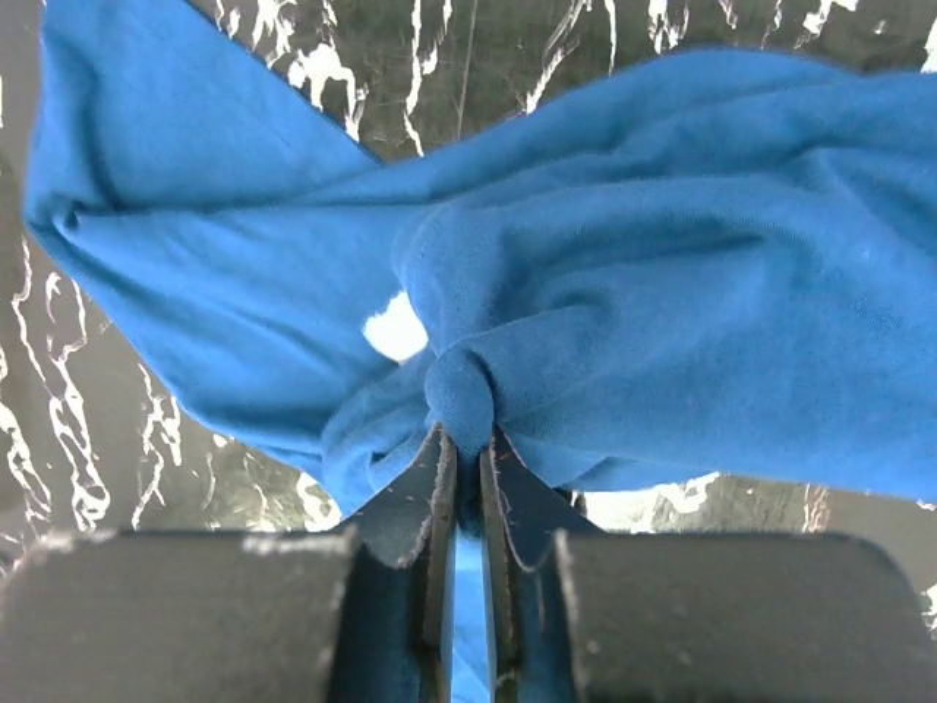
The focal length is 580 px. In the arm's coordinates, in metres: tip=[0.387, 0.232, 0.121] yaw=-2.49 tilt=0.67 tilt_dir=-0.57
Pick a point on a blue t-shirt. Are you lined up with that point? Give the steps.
Blue t-shirt: at (658, 220)
Spot straight below the gripper: (528, 352)
Offset right in the picture ≈ 0.046 m
Offset up in the picture ≈ 0.053 m
Picture right, in the arm's axes = (cos(yaw), sin(yaw)) = (cos(-2.49), sin(-2.49)) = (-0.795, -0.606)
Picture up, in the arm's axes = (-sin(yaw), cos(yaw)) = (0.606, -0.795)
Move = offset right × picture right + offset up × picture up = 0.046 × (-0.795, -0.606) + 0.053 × (0.606, -0.795) = (-0.004, -0.070) m
Target = tip + move = (0.387, 0.232) + (-0.004, -0.070) = (0.383, 0.162) m
Length of the move = √((-0.004)² + (-0.070)²) = 0.070 m
Lined up (within 0.02 m)? 0.070 ≥ 0.02, so no
